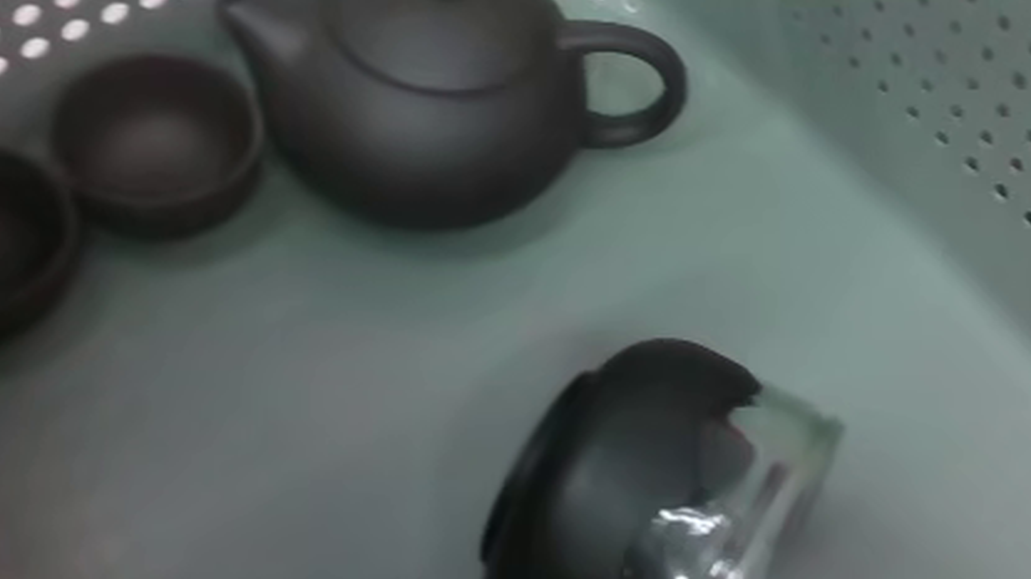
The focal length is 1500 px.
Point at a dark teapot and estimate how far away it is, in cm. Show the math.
Pixel: (421, 70)
Endpoints: (275, 133), (596, 22)
Apparent size = sqrt((596 - 275)^2 + (133 - 22)^2) = 340 px
Physical size: about 8.3 cm
Distance = focal length * physical size / apparent size = 1500 * 8.3 / 340 = 36.6 cm
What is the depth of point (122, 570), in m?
0.315
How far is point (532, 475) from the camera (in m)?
0.270
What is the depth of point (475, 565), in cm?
33.0
